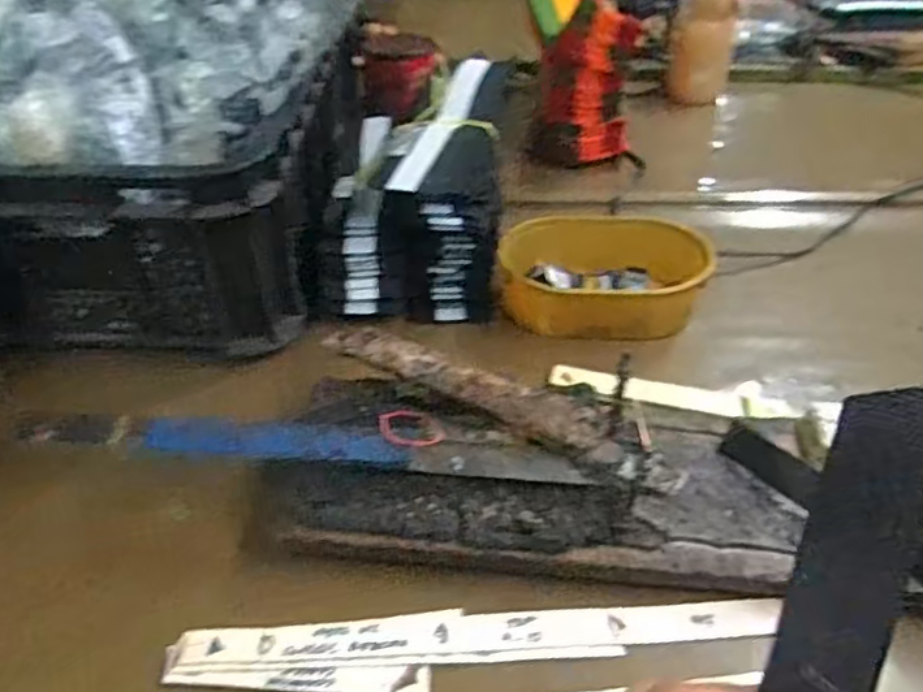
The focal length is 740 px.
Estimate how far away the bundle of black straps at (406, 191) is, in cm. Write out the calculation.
Opposite edges: (470, 57), (446, 325)
True size ≈ 28.2 cm
Size in the image = √((470 − 446)² + (325 − 57)²) = 269 px
Distance from the camera = focal length × true size ÷ size in the image = 740 × 28.2 ÷ 269 = 77.6 cm
